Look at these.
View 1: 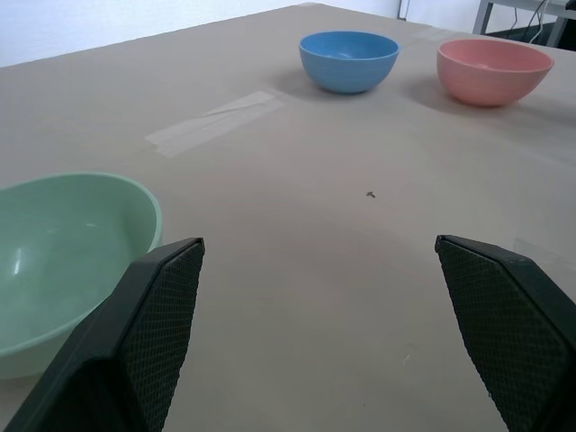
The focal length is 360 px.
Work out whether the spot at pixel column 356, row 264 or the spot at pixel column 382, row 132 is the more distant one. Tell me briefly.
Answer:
The spot at pixel column 382, row 132 is the farther one.
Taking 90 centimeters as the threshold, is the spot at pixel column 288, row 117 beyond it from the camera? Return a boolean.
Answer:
false
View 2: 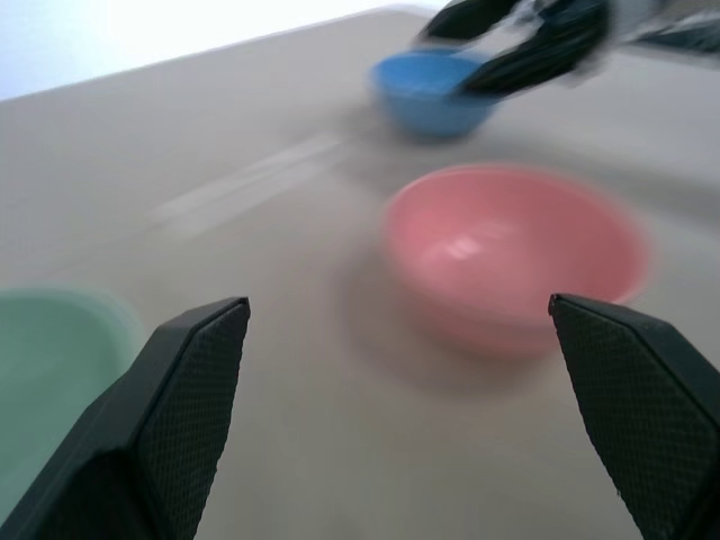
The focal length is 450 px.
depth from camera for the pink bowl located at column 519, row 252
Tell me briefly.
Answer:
Roughly 29.0 centimeters from the viewpoint.
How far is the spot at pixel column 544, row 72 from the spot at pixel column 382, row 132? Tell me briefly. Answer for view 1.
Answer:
Roughly 18.7 centimeters in a straight line.
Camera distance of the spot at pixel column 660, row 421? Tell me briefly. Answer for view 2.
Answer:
6.6 centimeters.
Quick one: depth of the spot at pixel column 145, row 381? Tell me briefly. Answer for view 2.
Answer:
Roughly 6.4 centimeters from the viewpoint.
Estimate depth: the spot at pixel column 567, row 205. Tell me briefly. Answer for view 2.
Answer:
Close to 26.6 centimeters.
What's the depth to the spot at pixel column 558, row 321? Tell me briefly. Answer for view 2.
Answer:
I'd estimate 10.0 centimeters.
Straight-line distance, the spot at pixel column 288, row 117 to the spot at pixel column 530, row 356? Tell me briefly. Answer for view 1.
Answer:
~38.9 centimeters
